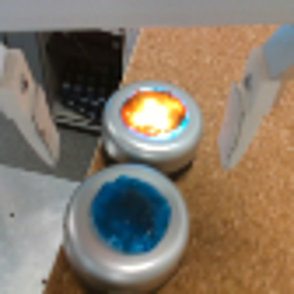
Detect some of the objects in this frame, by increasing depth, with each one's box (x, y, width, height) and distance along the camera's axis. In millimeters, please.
silver round button light: [63, 164, 126, 130], 182 mm
silver round button light: [102, 80, 101, 92], 231 mm

